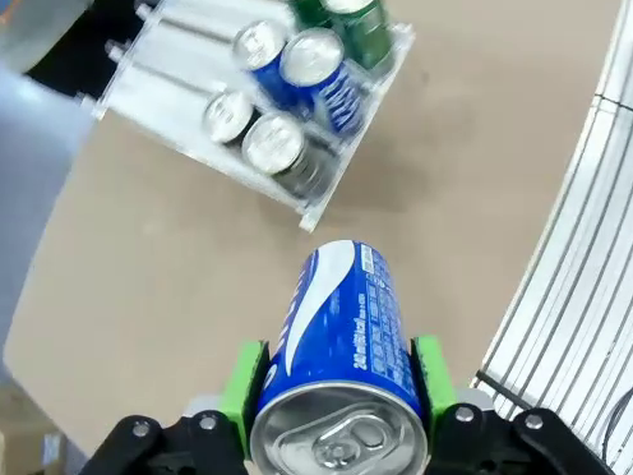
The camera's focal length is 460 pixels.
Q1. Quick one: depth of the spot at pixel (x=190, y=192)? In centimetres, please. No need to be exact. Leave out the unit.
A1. 54

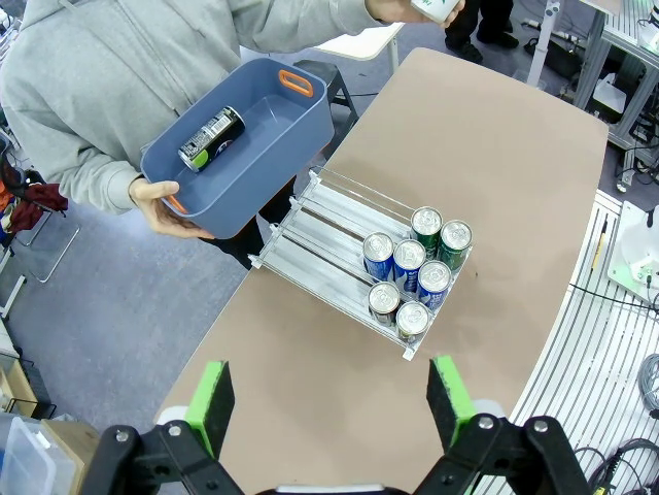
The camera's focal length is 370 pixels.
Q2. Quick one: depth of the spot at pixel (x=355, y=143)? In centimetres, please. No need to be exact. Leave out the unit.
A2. 85

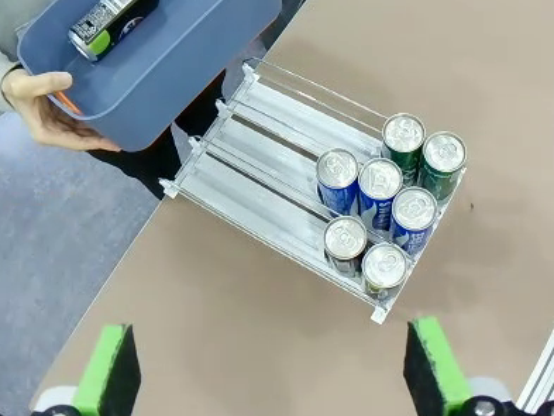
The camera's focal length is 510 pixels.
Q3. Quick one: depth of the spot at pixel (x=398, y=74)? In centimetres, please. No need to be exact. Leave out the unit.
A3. 77

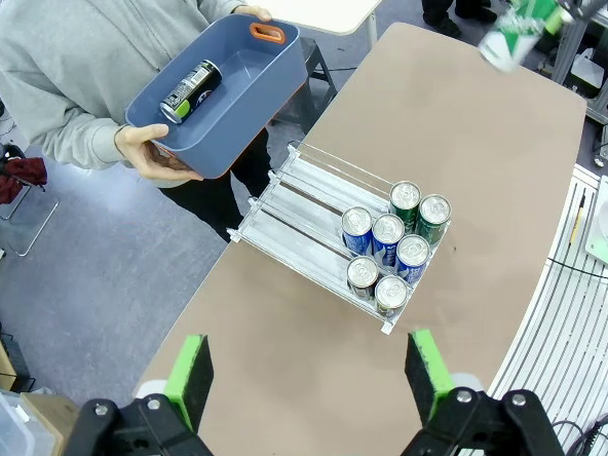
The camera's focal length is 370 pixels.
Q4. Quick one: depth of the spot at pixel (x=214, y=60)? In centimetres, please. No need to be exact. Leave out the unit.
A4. 64

